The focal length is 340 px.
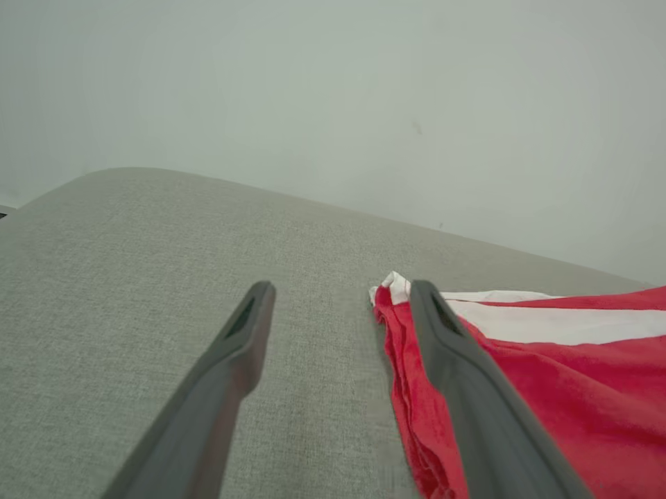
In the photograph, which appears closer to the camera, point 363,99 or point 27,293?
point 27,293

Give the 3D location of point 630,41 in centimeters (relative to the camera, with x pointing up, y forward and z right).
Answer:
(31.9, 48.8, 45.6)

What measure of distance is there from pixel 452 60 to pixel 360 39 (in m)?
0.14

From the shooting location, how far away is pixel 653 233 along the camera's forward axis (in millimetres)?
681

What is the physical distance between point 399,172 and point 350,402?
0.48 metres

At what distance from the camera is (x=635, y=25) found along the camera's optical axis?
0.48m

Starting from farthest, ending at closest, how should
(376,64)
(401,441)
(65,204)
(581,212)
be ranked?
(581,212) → (376,64) → (65,204) → (401,441)

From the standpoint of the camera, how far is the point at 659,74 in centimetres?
51.1

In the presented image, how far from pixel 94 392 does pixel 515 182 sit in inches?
26.46

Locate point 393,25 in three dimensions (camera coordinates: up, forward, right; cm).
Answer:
(32.7, 48.1, 8.8)

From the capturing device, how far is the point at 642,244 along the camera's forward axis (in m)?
0.70

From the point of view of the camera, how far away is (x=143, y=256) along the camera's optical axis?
25.2 centimetres

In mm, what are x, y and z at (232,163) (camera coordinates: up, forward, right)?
(151, 590, -176)

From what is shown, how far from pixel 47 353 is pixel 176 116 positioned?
0.47m

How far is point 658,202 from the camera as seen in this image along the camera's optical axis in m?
0.64

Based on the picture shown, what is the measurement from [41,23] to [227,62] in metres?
0.27

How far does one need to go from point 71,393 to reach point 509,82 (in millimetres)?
639

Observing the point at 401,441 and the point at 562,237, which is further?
the point at 562,237

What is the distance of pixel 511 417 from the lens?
6.2cm

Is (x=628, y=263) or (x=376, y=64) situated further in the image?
(x=628, y=263)

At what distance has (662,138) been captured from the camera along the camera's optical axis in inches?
22.39

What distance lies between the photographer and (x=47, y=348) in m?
0.17

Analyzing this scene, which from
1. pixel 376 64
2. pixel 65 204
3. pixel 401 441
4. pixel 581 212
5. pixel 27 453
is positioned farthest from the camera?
pixel 581 212
